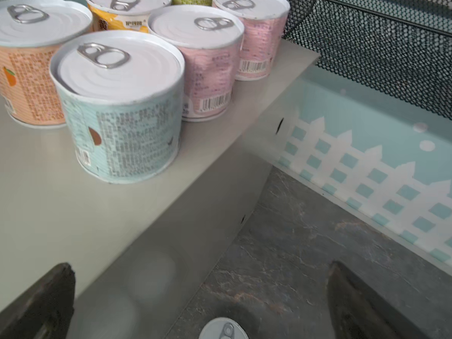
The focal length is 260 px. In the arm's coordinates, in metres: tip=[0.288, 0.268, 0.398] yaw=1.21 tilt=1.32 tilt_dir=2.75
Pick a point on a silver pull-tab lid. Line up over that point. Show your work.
Silver pull-tab lid: at (92, 51)
Going straight down, the gripper lands at: (188, 316)
Gap right in the image ≈ -0.066 m
Gap up in the image ≈ 0.114 m
Image right, in the arm's axes = (cos(yaw), sin(yaw)) = (cos(1.21), sin(1.21)) = (0.353, 0.936)
Image up, in the arm's axes = (-sin(yaw), cos(yaw)) = (-0.936, 0.353)
Move = gap right · image right + gap up · image up = -0.066 · (0.353, 0.936) + 0.114 · (-0.936, 0.353) = (-0.130, -0.022) m
Goal = tip + move = (0.288, 0.268) + (-0.130, -0.022) = (0.158, 0.246) m
Distance to move = √((-0.130)² + (-0.022)²) = 0.132 m
Already lined up (within 0.02 m)? 0.132 ≥ 0.02, so no
